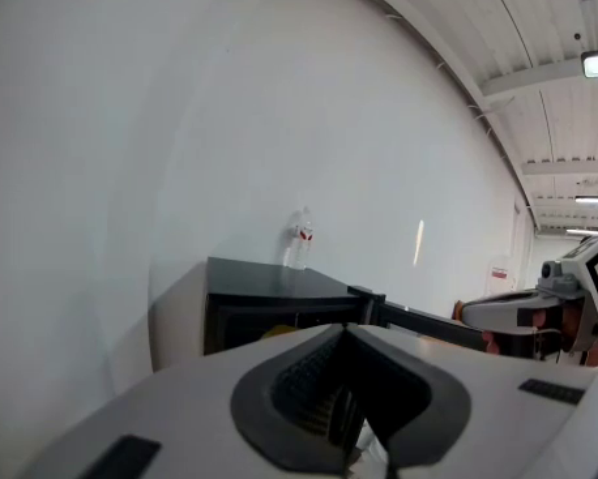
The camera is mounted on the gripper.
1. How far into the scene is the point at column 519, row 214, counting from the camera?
211.8 centimeters
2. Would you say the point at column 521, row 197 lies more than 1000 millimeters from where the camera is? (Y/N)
Y
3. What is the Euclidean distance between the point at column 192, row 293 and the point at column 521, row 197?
484.5 centimeters
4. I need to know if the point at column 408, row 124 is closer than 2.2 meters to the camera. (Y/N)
Y
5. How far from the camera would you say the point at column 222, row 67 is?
54.9 centimeters
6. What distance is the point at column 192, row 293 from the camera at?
61.8 centimeters
